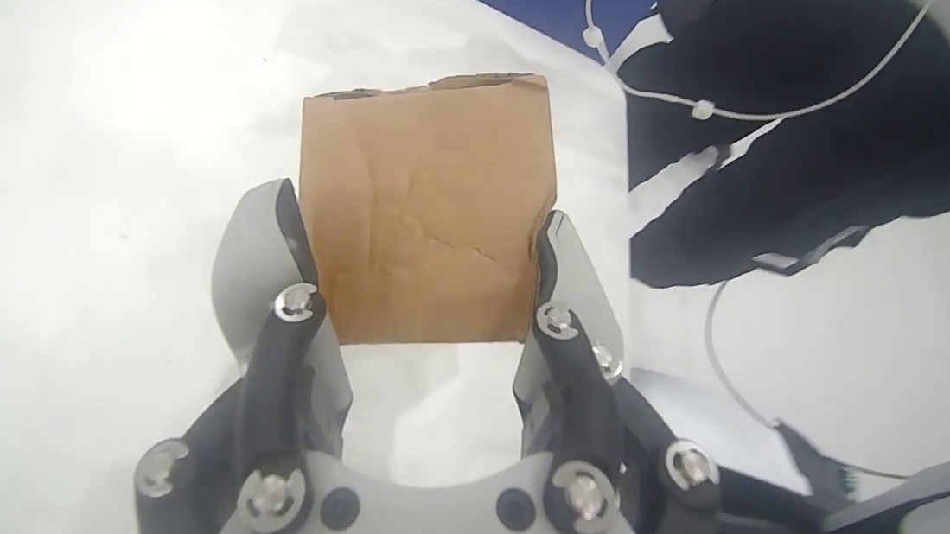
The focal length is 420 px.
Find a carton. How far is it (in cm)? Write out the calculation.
Pixel: (423, 200)
Endpoints: (422, 86), (436, 343)
Size in the image = sqrt((436 - 422)^2 + (343 - 86)^2) = 257 px
Real size: about 8.0 cm
Depth = focal length * real size / size in the image = 420 * 8.0 / 257 = 13.1 cm
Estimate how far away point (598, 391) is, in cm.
7.8
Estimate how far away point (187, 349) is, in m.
0.21
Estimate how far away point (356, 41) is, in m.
0.37
